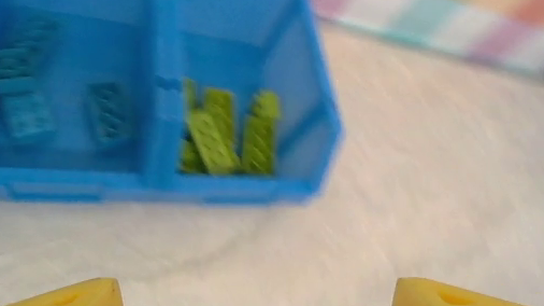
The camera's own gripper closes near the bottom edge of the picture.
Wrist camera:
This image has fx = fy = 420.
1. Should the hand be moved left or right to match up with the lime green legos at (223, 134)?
left
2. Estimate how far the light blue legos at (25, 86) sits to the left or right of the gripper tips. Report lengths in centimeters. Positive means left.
+20.0
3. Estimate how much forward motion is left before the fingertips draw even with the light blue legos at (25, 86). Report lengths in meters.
0.282
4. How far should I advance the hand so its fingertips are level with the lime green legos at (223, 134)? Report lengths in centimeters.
31.8
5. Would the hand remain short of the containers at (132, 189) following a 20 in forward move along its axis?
nope
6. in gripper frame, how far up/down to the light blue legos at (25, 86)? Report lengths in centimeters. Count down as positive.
+4.6
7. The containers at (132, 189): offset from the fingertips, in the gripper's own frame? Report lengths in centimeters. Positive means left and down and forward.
(+9.8, +11.1, +22.0)
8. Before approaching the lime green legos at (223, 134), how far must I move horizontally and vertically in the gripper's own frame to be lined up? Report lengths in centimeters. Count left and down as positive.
(+3.1, +10.9)
